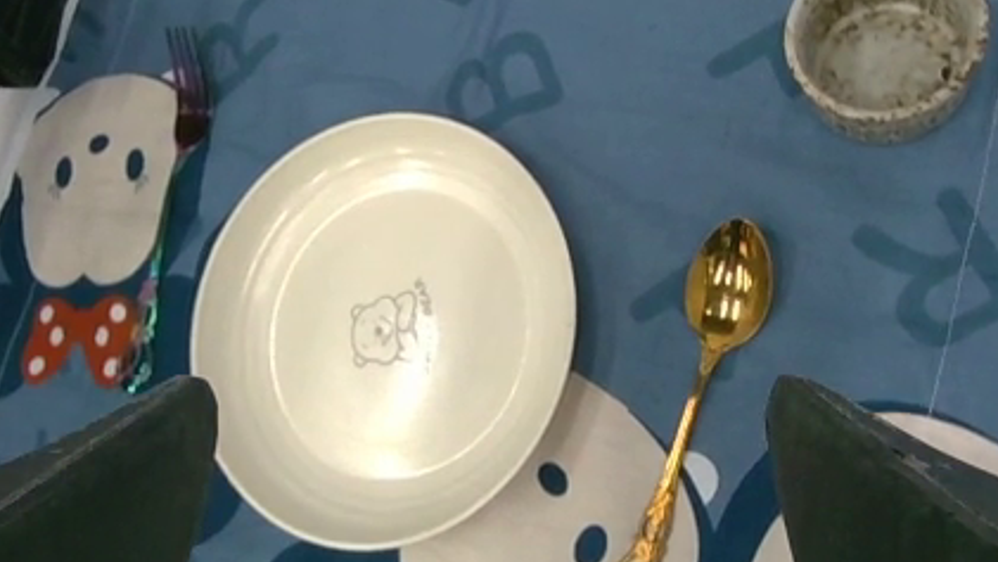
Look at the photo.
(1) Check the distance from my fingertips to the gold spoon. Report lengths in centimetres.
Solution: 23.6 cm.
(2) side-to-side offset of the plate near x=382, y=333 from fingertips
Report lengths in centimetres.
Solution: 5.7 cm to the left.
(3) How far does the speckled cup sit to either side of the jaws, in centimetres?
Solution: 16.0 cm to the right.
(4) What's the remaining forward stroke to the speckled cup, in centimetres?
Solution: 24.3 cm.
